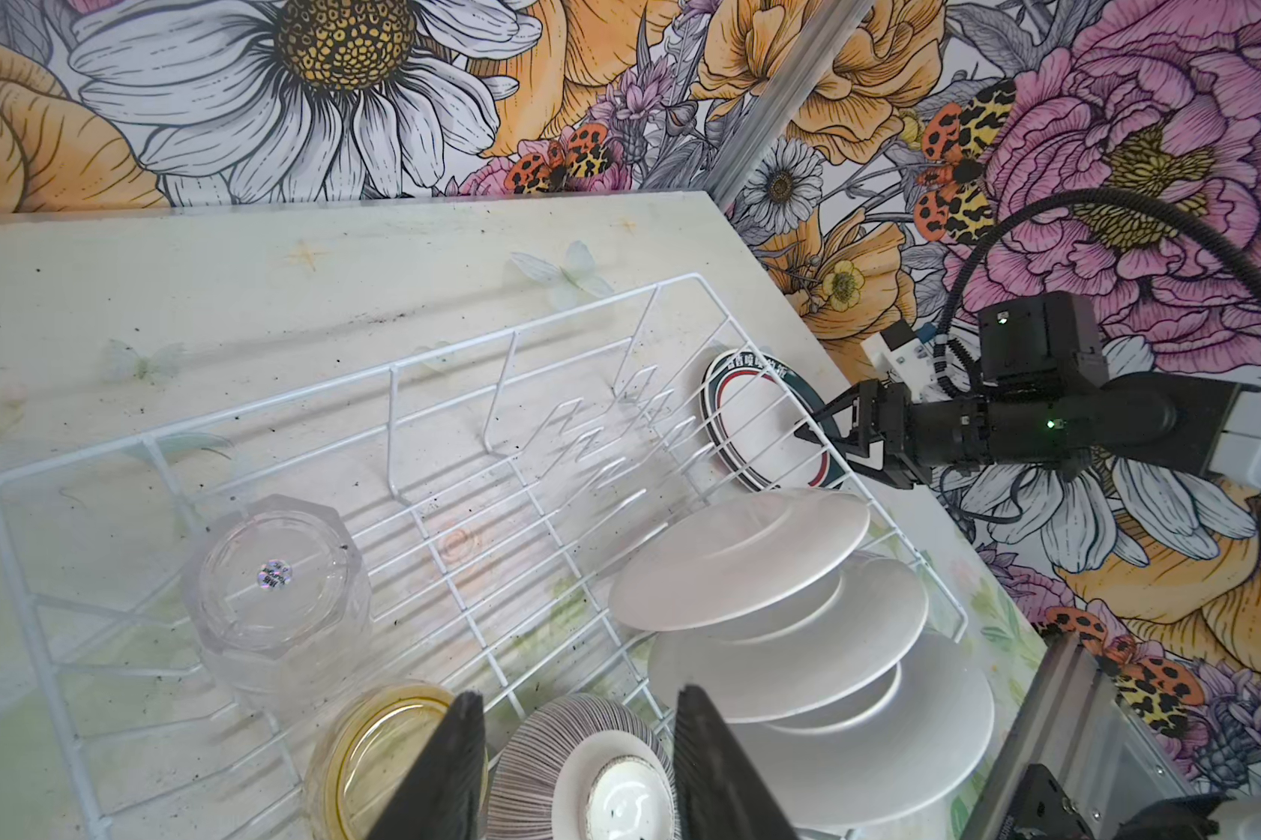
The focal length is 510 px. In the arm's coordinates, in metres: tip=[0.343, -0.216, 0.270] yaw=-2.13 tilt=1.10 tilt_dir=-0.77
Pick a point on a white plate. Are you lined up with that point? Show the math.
White plate: at (753, 548)
Going straight down, the gripper lands at: (411, 778)
Error right in the picture ~ 0.160 m
Error up in the picture ~ 0.102 m
Picture right, in the arm's axes = (cos(yaw), sin(yaw)) = (cos(-2.13), sin(-2.13)) = (-0.531, -0.848)
Picture up, in the arm's axes = (-sin(yaw), cos(yaw)) = (0.848, -0.531)
Move = error right * picture right + error up * picture up = 0.160 * (-0.531, -0.848) + 0.102 * (0.848, -0.531) = (0.002, -0.190) m
Goal = tip + move = (0.343, -0.216) + (0.002, -0.190) = (0.345, -0.406) m
Distance to move = sqrt(0.002**2 + (-0.190)**2) = 0.190 m
Lined up (within 0.02 m)? 0.190 >= 0.02, so no
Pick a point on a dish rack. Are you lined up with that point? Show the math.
Dish rack: at (503, 457)
Going straight down, the gripper lands at: (411, 778)
Error right in the picture ~ 0.035 m
Error up in the picture ~ 0.207 m
Picture right, in the arm's axes = (cos(yaw), sin(yaw)) = (cos(-2.13), sin(-2.13)) = (-0.531, -0.848)
Picture up, in the arm's axes = (-sin(yaw), cos(yaw)) = (0.848, -0.531)
Move = error right * picture right + error up * picture up = 0.035 * (-0.531, -0.848) + 0.207 * (0.848, -0.531) = (0.157, -0.140) m
Goal = tip + move = (0.343, -0.216) + (0.157, -0.140) = (0.500, -0.356) m
Distance to move = sqrt(0.157**2 + (-0.140)**2) = 0.210 m
Lined up (within 0.02 m)? 0.210 >= 0.02, so no
